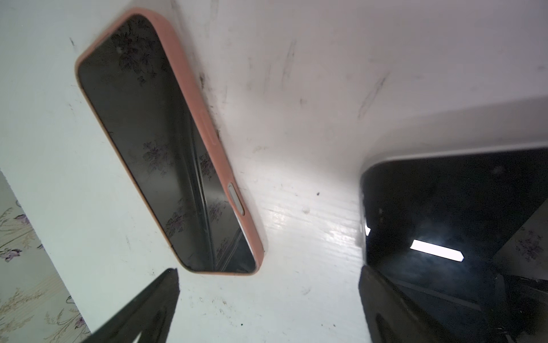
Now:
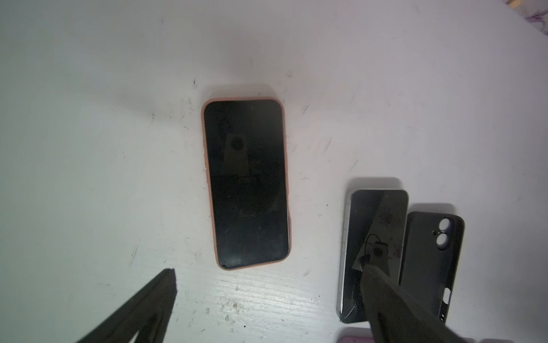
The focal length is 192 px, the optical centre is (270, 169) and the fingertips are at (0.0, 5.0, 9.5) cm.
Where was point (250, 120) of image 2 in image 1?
[136, 62]
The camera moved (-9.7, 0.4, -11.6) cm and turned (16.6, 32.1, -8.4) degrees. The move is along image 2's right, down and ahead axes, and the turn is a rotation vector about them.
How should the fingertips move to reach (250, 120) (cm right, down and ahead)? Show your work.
Same point in image 1: (136, 62)
Lens distortion: small
Corrected for the turn = (136, 62) rotated by (-16.6, -32.1, 8.4) degrees = (-63, 32)
Disparity in x = -63 - 250 = -313 px
Pixels from centre = -63 - 270 = -333 px
Depth = (focal length · move right - pixels from centre · move ahead) / disparity = (192 · (-9.7) - (-333) · (-11.6)) / (-313) = (-1862.4 - 3862.8) / (-313) = -5725.2 / (-313) = 18.3 cm
Right of the camera ≈ -1.9 cm
Down from the camera ≈ -4.3 cm
Offset = (right, down, depth) - fingertips = (-1.9, -4.3, 18.3) - (0.0, 5.0, 9.5) = (-1.9, -9.3, 8.8) cm
Is that point where the fingertips would close? no
